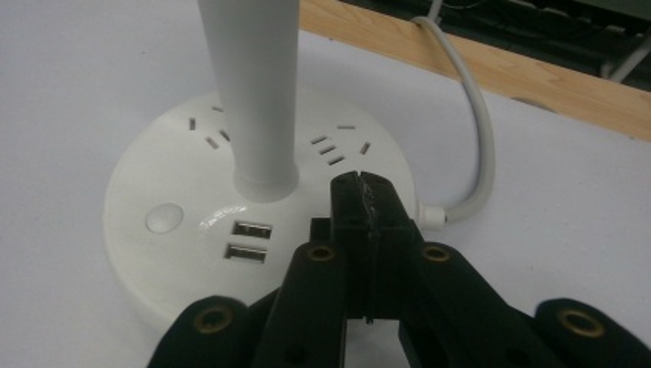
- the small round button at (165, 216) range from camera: 0.115 m
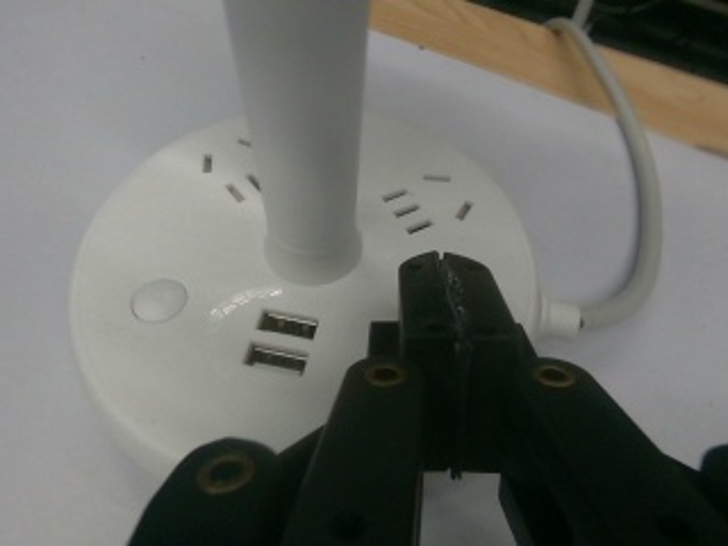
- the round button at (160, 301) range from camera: 0.114 m
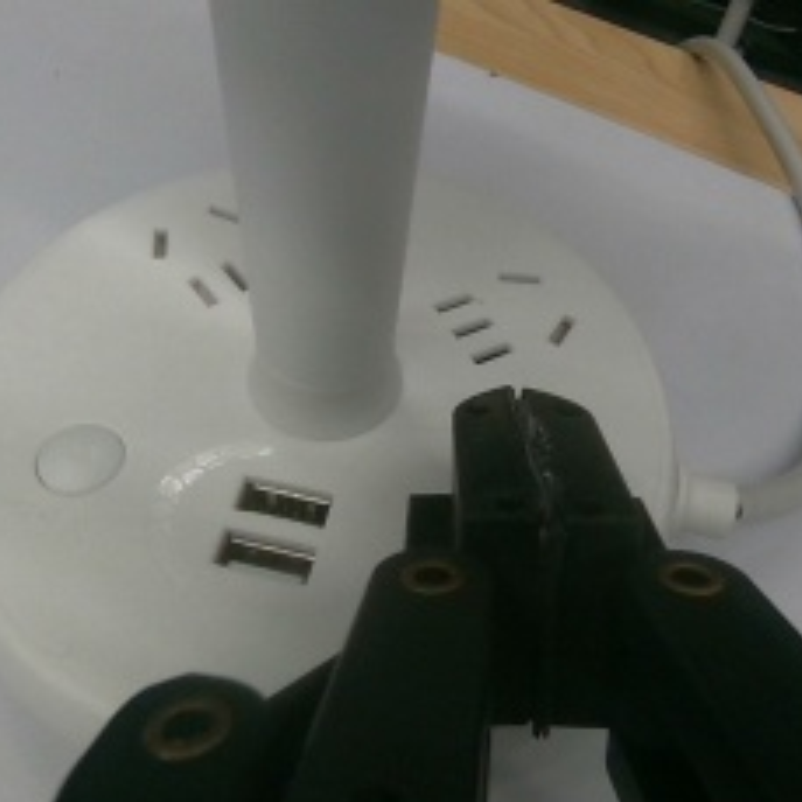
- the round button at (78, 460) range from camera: 0.110 m
